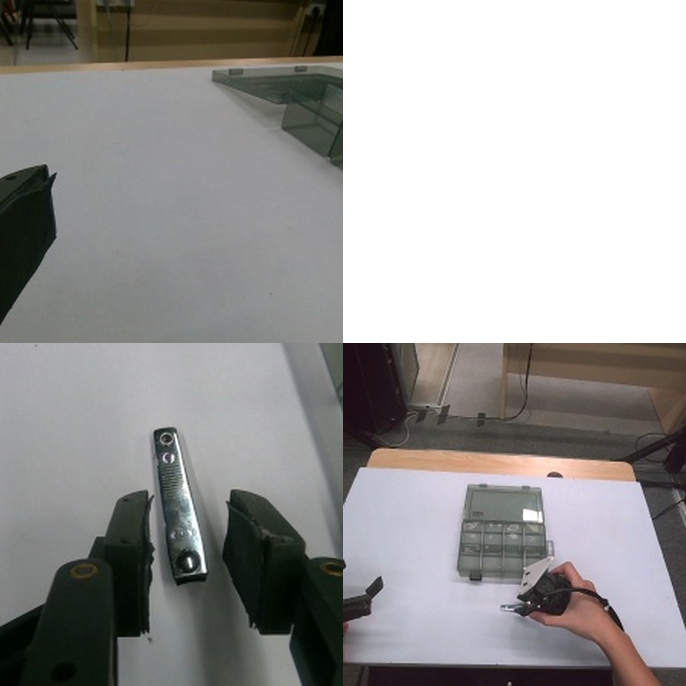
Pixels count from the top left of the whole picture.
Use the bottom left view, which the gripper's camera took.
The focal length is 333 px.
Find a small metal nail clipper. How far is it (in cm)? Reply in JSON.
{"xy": [180, 506], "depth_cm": 11.5}
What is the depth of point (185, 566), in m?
0.109
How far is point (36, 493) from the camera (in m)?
0.125
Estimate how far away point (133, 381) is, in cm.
13.2
